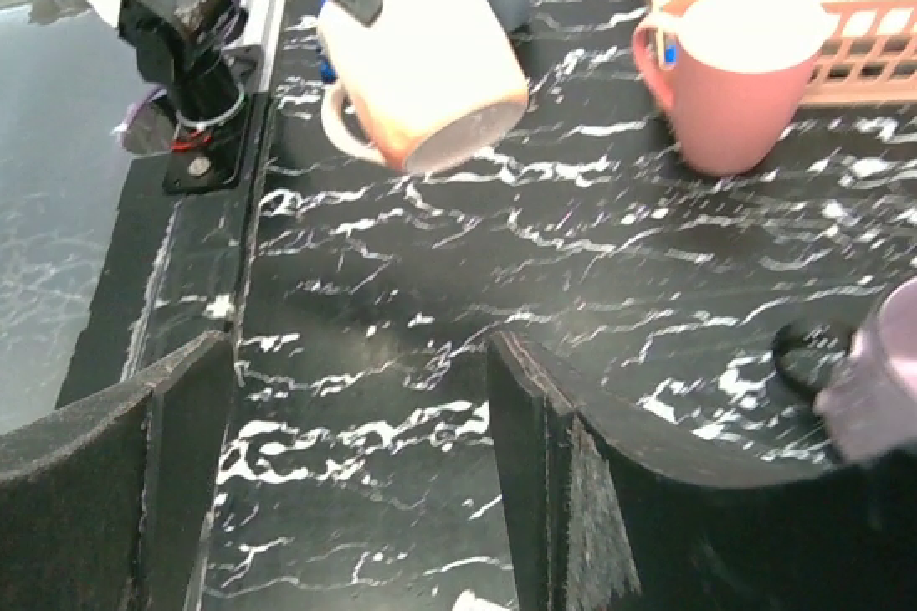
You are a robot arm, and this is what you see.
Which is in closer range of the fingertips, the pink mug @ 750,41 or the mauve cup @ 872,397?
The mauve cup

